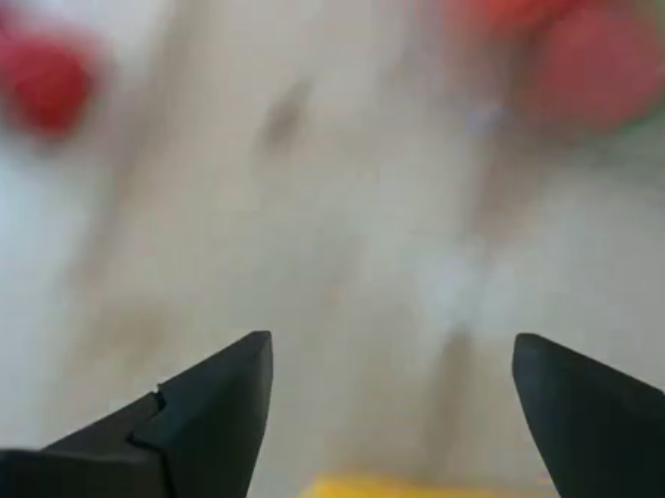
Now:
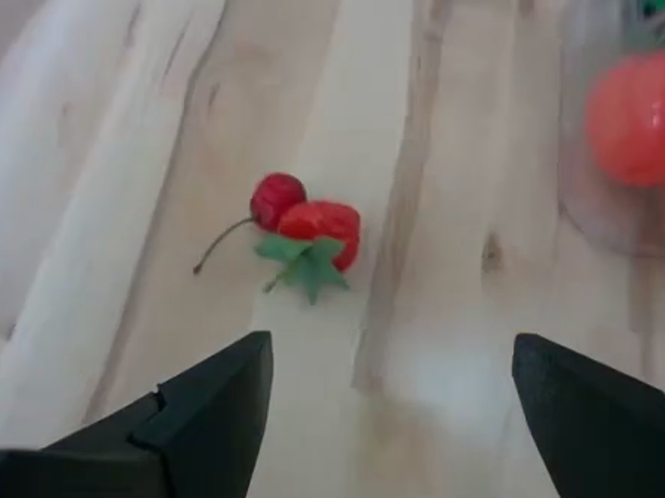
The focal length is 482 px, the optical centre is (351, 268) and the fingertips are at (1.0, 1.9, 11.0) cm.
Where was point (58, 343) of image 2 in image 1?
out of view
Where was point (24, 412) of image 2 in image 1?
out of view
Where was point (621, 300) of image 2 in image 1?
[461, 187]
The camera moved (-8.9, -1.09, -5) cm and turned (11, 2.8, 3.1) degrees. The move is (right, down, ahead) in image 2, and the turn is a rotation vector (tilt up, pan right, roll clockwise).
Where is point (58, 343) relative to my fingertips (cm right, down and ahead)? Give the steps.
Match in image 1: out of view, so can't triangulate
Estimated depth: about 18.4 cm
Right of the camera = (x - centre x) * depth / focal length = (58 - 351) * 18.4 / 482 = -11.2 cm
Down from the camera = (y - centre y) * depth / focal length = (343 - 268) * 18.4 / 482 = 2.9 cm
Offset = (right, down, depth) - fingertips = (-11.2, 2.9, 18.4) - (1.0, 1.9, 11.0) = (-12.2, 1.0, 7.4) cm
Would the fingertips close on that exact spot? no
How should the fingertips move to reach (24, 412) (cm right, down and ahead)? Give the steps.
Match in image 1: out of view, so can't triangulate
Estimated depth: about 17.6 cm
Right of the camera: about -12.1 cm
Down from the camera: about 5.3 cm
Offset = (right, down, depth) - fingertips = (-12.1, 5.3, 17.6) - (1.0, 1.9, 11.0) = (-13.1, 3.4, 6.6) cm
Would the fingertips close on that exact spot? no
